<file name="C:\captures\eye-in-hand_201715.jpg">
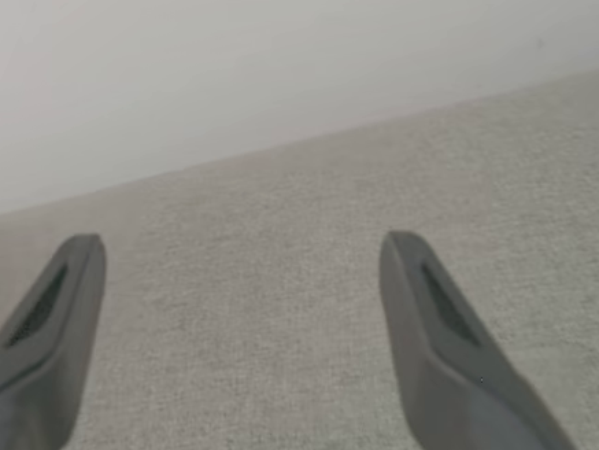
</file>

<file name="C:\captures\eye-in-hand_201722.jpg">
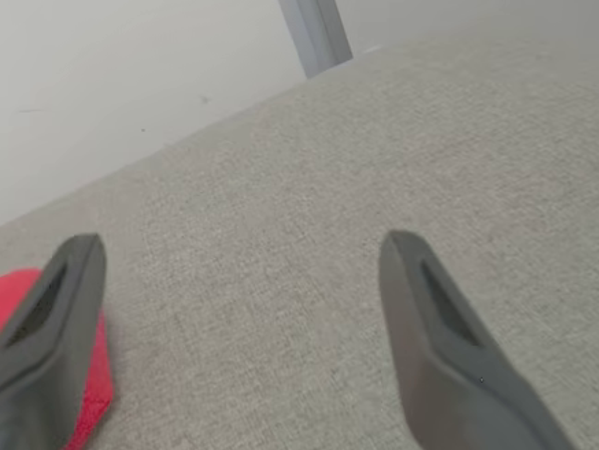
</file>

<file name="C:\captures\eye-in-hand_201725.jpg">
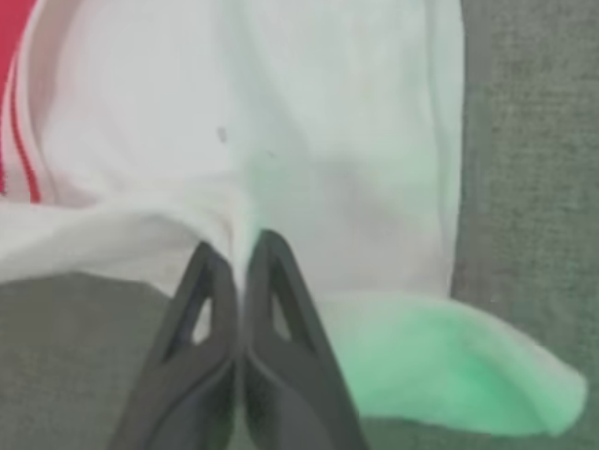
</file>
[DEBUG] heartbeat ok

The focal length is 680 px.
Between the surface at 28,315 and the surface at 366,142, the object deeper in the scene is the surface at 28,315.
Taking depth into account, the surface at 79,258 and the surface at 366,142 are 6.6 centimetres apart.
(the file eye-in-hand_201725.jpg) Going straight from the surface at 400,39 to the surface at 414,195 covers 3.4 centimetres.
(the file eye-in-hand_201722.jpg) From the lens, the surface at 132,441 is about 26.4 centimetres away.
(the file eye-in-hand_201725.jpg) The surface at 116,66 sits 16.7 centimetres from the camera.
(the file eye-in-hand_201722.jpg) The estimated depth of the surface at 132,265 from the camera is 34.4 centimetres.
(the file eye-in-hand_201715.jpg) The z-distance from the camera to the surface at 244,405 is 25.3 centimetres.
